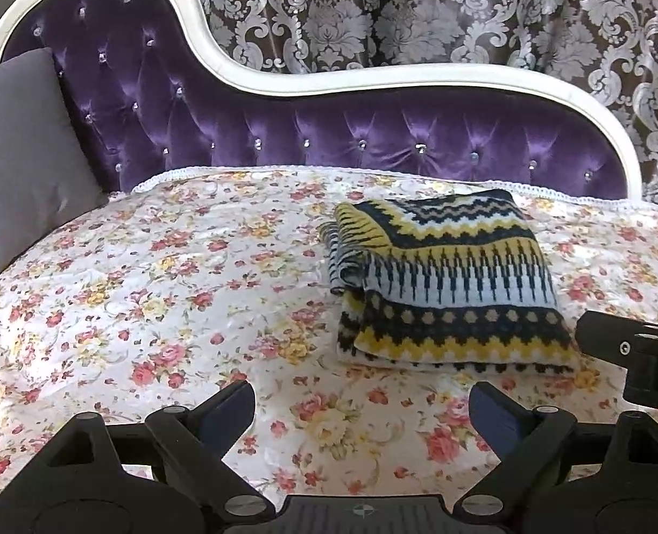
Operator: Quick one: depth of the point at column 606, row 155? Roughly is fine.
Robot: 21 in
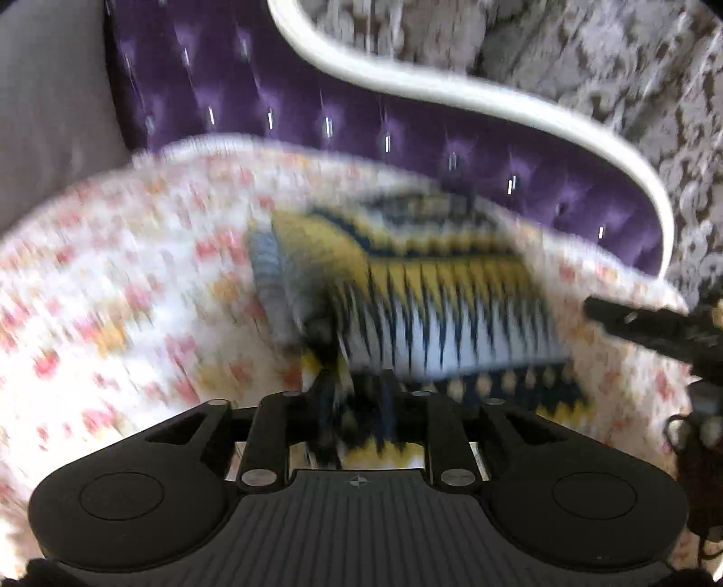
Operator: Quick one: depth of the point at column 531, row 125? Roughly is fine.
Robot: 16 in
